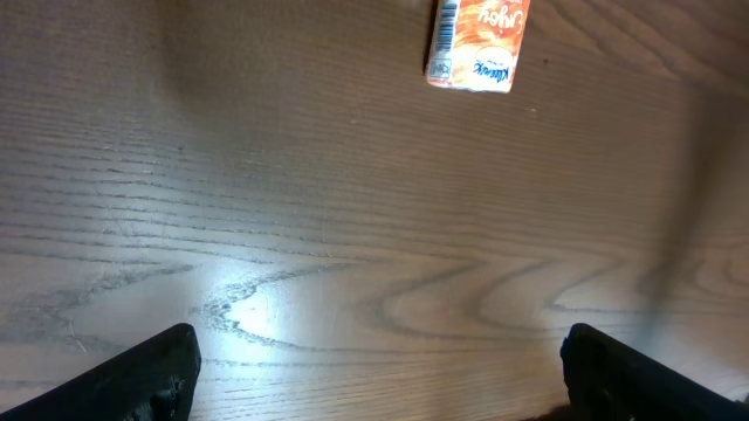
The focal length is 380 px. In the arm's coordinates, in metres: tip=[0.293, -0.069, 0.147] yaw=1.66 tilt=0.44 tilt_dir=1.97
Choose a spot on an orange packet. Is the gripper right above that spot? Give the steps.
Orange packet: at (480, 25)
Going straight down, the gripper lands at: (269, 188)
Gap right in the picture ≈ 0.122 m
Gap up in the picture ≈ 0.096 m
Picture right, in the arm's axes = (cos(yaw), sin(yaw)) = (cos(1.66), sin(1.66)) = (-0.089, 0.996)
Picture up, in the arm's axes = (-sin(yaw), cos(yaw)) = (-0.996, -0.089)
Move = gap right * picture right + gap up * picture up = 0.122 * (-0.089, 0.996) + 0.096 * (-0.996, -0.089) = (-0.106, 0.113) m
New position = tip + move = (0.293, -0.069) + (-0.106, 0.113) = (0.187, 0.044) m
Length of the move = sqrt((-0.106)^2 + 0.113^2) = 0.155 m
Lined up (within 0.02 m)? 0.155 >= 0.02, so no
